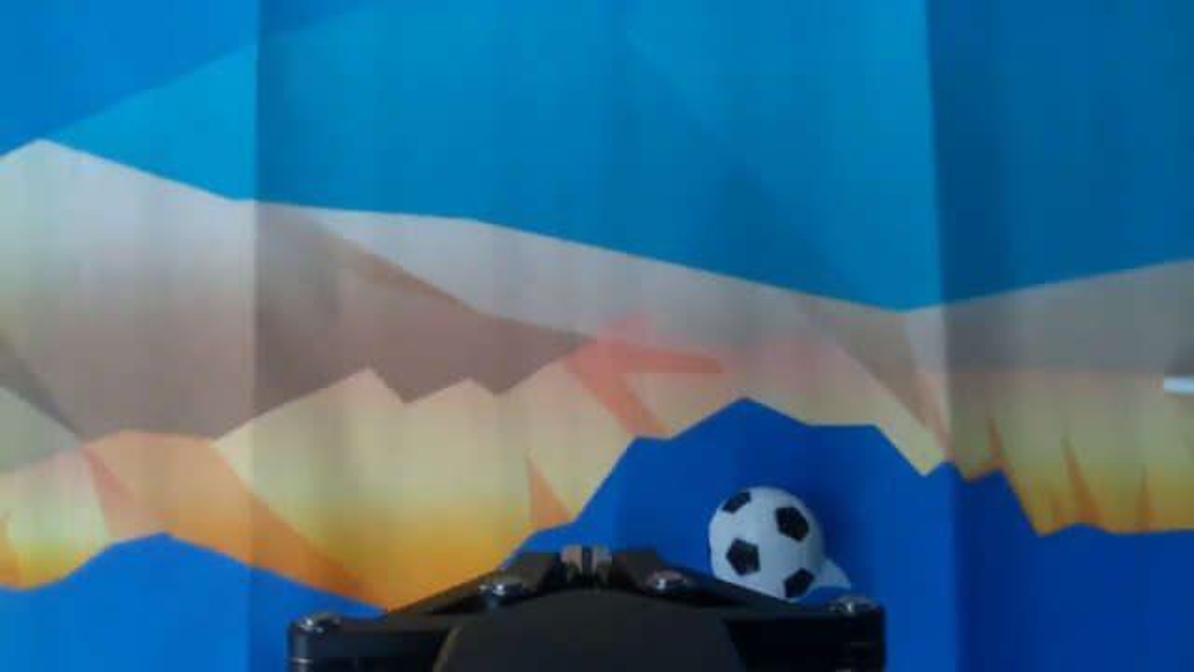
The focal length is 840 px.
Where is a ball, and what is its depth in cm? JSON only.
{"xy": [765, 542], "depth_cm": 24.7}
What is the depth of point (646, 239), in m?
0.29
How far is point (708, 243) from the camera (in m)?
0.28
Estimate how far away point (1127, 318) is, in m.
0.28
